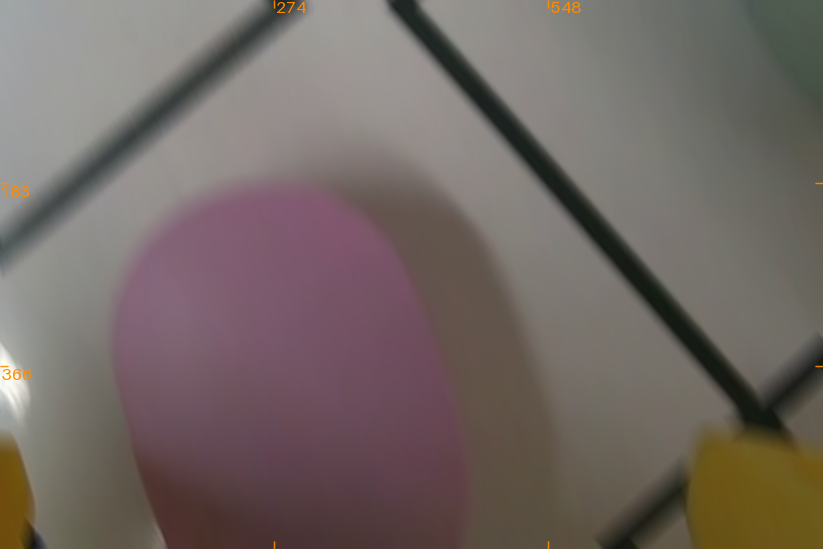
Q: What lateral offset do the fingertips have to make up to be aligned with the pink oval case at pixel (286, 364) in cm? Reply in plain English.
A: 0.9 centimeters left, more or less.
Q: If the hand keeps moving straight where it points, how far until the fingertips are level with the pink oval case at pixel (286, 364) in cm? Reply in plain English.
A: Still 0.8 centimeters.
